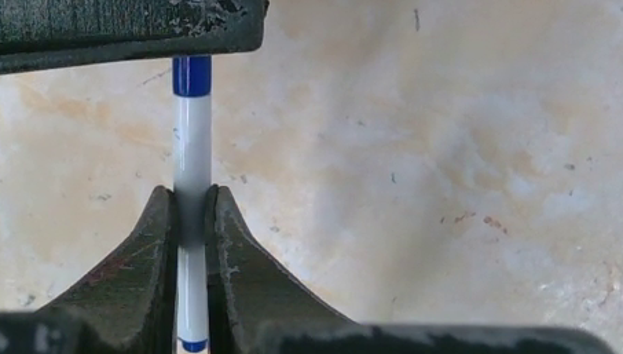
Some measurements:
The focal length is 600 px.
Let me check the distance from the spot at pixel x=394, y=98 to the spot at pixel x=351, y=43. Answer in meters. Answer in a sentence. A string stretched from the spot at pixel x=394, y=98 to the spot at pixel x=351, y=43 would measure 0.025 m.
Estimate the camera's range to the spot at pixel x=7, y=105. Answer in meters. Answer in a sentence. The z-distance from the camera to the spot at pixel x=7, y=105 is 0.255 m.
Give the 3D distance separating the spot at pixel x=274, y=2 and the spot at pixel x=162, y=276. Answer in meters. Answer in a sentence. Measured point to point, the spot at pixel x=274, y=2 and the spot at pixel x=162, y=276 are 0.152 m apart.
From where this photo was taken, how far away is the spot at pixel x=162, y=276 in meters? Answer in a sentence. In this image, the depth of the spot at pixel x=162, y=276 is roughly 0.090 m.
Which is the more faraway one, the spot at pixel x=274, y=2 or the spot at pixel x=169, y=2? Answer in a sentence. In terms of distance to the camera, between the spot at pixel x=274, y=2 and the spot at pixel x=169, y=2 the larger belongs to the spot at pixel x=274, y=2.
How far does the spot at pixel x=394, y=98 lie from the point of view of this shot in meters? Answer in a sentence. The distance from the camera to the spot at pixel x=394, y=98 is 0.212 m.
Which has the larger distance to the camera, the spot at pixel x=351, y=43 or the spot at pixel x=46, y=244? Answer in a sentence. Between the spot at pixel x=351, y=43 and the spot at pixel x=46, y=244, the greater distance from the camera belongs to the spot at pixel x=46, y=244.
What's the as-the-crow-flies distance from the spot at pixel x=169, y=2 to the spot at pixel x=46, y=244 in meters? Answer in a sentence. The vector from the spot at pixel x=169, y=2 to the spot at pixel x=46, y=244 has a length of 0.183 m.
